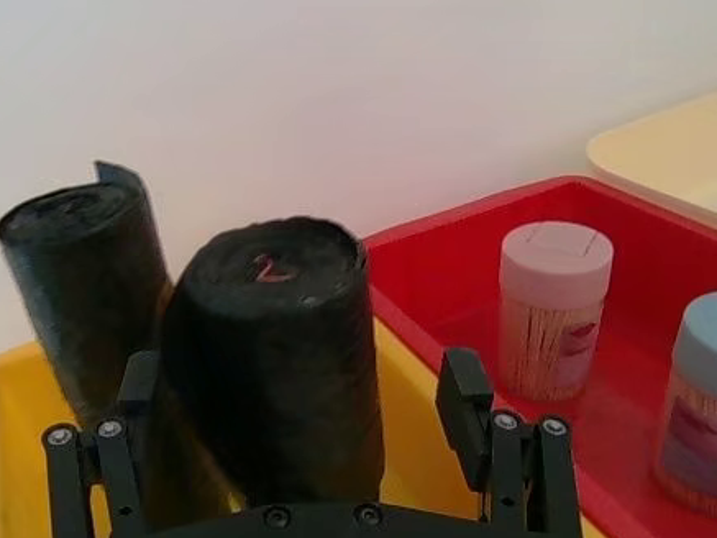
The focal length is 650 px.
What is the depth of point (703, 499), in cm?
26.9
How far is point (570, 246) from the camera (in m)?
0.310
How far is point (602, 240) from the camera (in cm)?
31.1
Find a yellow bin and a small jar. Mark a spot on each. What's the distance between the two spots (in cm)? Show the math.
Yellow bin: at (18, 399), depth ≈ 29.7 cm
Small jar: at (553, 276), depth ≈ 29.4 cm
Offset in the image plane ≈ 25.1 cm
Depth offset = 29.7 − 29.4 = 0.3 cm
Straight-line distance = √(offset in the image plane² + depth offset²) = √(25.1² + 0.3²) = 25.1 cm
